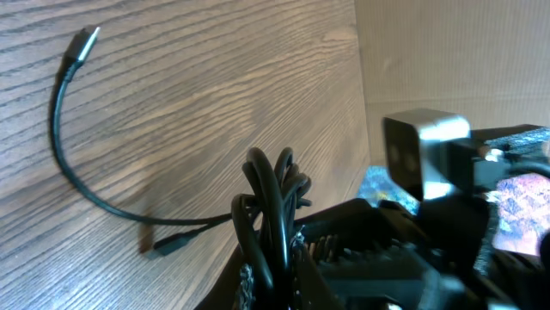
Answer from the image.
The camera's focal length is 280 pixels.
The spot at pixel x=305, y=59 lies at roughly 49 cm from the camera.
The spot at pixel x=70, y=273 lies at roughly 19 cm from the camera.
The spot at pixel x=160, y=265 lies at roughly 25 cm from the camera.
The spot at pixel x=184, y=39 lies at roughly 27 cm from the camera.
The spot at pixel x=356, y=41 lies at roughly 74 cm from the camera.
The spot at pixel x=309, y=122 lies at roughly 51 cm from the camera.
